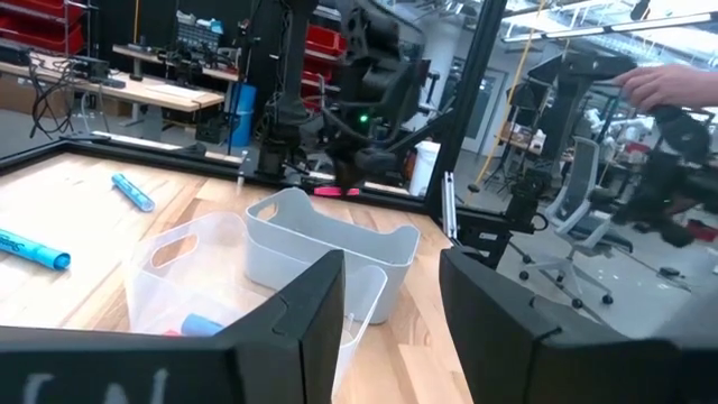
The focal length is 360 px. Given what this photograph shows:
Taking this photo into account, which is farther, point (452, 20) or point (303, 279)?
point (452, 20)

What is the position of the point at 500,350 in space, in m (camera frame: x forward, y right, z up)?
(0.070, 0.027, -0.028)

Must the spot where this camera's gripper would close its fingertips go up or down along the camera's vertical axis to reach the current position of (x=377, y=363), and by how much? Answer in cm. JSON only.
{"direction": "down", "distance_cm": 13.2}

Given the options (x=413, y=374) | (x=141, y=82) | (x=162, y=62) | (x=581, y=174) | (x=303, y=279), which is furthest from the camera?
(x=162, y=62)

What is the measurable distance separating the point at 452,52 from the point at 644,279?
309.9cm

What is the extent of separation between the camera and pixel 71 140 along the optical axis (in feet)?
2.17

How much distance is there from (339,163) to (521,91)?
470.2 cm

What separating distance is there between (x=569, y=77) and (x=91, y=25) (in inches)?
183.64

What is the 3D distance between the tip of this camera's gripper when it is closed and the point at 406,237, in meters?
0.37

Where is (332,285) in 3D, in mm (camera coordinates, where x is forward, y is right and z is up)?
(81, -7, -18)

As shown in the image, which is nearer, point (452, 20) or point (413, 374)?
point (413, 374)

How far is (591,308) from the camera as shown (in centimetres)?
254.6

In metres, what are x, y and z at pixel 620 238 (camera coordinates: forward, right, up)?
(2.522, 1.816, -0.231)

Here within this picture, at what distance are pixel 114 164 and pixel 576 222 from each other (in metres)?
2.66

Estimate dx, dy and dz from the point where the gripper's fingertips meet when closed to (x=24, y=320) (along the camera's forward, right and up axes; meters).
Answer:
(0.185, -0.287, -0.075)

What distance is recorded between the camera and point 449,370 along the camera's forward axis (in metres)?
0.36

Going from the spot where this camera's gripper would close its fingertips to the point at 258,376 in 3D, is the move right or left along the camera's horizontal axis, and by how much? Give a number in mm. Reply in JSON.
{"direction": "left", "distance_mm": 22}

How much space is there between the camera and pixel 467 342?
0.09 metres

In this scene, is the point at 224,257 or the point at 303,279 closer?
the point at 303,279

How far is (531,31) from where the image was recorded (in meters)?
4.50

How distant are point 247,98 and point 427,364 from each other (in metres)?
3.94

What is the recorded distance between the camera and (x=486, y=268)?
3.55 inches

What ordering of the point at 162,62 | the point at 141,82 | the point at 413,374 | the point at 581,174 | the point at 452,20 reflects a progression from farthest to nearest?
the point at 452,20, the point at 162,62, the point at 581,174, the point at 141,82, the point at 413,374

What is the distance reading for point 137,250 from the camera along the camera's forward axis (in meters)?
0.29

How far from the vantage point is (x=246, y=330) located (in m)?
0.06

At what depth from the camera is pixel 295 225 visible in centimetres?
51.2

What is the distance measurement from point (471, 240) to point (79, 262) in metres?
0.73
